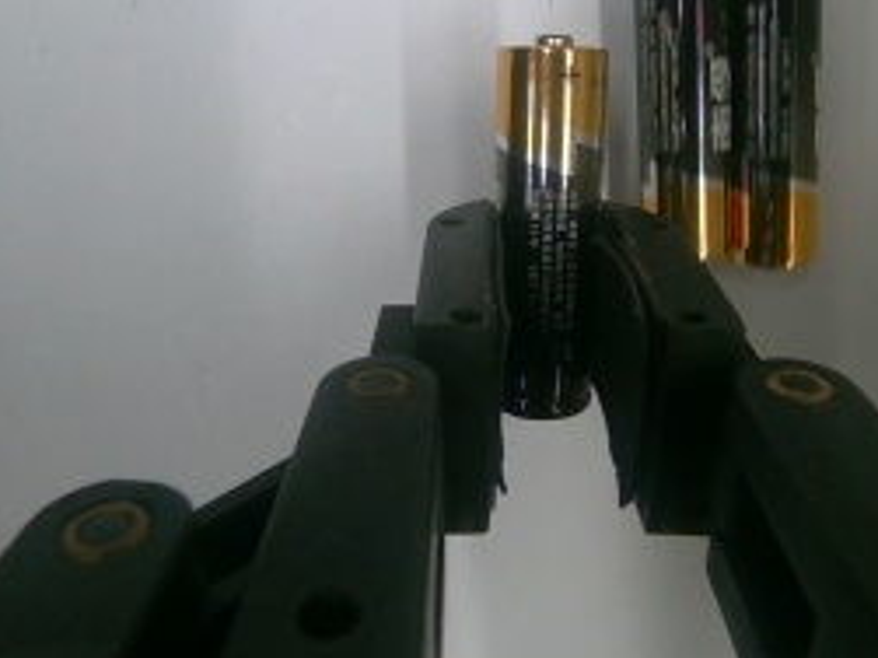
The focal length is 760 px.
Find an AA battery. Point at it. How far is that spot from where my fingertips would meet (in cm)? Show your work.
Where the fingertips would meet: pixel (544, 292), depth ≈ 11.2 cm
AA battery: pixel (683, 78), depth ≈ 11.1 cm
Ahead = object depth - fingertip depth = 11.1 - 11.2 = -0.1 cm
Right of the fingertips ≈ 2.0 cm
Down from the fingertips ≈ -3.1 cm
Straight-line distance = √(ahead² + right² + down²) = √((-0.1)² + 2.0² + (-3.1)²) = 3.7 cm
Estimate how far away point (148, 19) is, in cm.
11.8
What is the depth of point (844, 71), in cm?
12.6
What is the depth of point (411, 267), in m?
0.130
